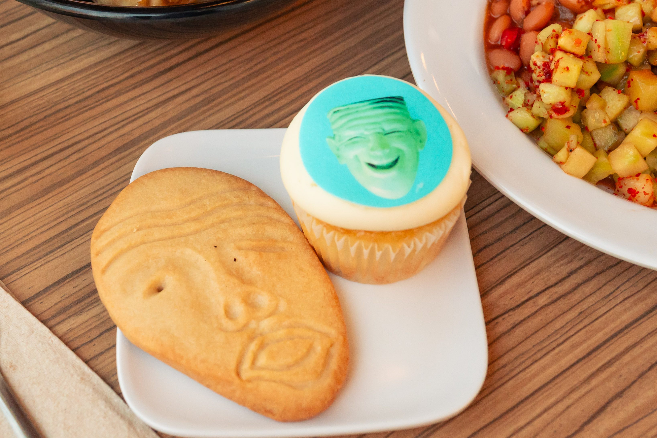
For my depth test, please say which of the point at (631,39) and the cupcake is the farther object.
The point at (631,39)
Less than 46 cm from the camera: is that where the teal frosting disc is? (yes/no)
Yes
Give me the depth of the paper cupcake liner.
36.0 cm
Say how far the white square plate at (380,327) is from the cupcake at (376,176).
6.1 cm
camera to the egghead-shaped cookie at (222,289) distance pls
36.1 cm
